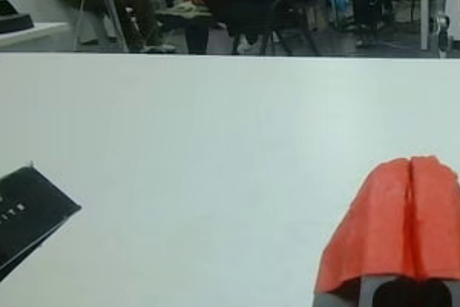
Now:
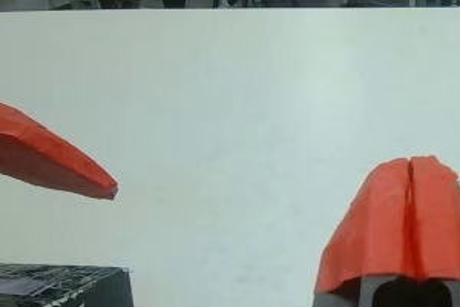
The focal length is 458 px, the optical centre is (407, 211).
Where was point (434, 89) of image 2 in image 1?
[444, 135]
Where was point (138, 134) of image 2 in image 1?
[163, 172]
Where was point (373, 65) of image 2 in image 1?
[386, 110]
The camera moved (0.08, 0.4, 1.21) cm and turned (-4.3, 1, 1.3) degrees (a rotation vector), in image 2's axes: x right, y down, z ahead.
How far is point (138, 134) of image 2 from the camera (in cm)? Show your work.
Same point in image 1: (163, 172)
Lens distortion: small
Corrected for the turn = (163, 172) rotated by (4.3, -1, -1.3) degrees = (149, 142)
Shift in x = 149 - 138 = 11 px
Pixels from centre = 149 - 407 = -258 px
Depth = (focal length * move right - pixels from centre * move ahead) / shift = (458 * 0.08 - (-258) * 1.21) / 11 = (36.64 - (-312.18)) / 11 = 348.82 / 11 = 31.7 cm
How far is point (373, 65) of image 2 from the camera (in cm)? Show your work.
Same point in image 1: (386, 110)
Lens distortion: small
Corrected for the turn = (386, 110) rotated by (4.3, -1, -1.3) degrees = (375, 74)
Shift in y = 74 - 65 = 9 px, too small to triangulate
Estimated depth: about 41.7 cm
